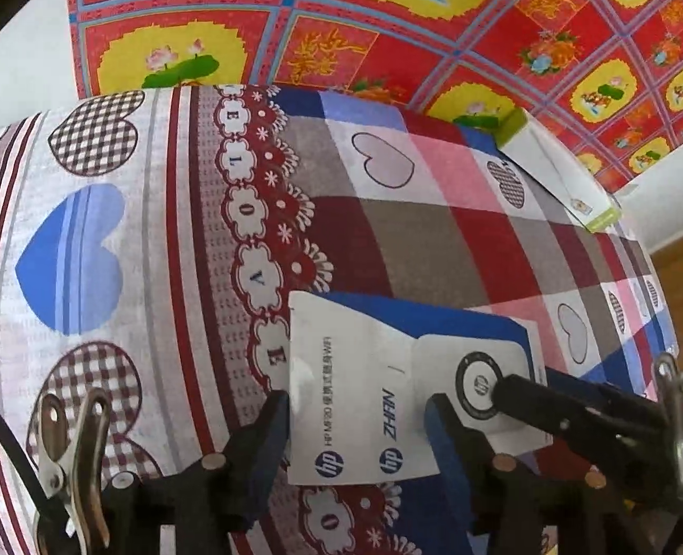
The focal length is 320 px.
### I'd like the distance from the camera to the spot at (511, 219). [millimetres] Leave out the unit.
254

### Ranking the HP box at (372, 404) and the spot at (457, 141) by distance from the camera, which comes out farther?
spot at (457, 141)

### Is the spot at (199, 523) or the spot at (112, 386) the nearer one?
spot at (199, 523)

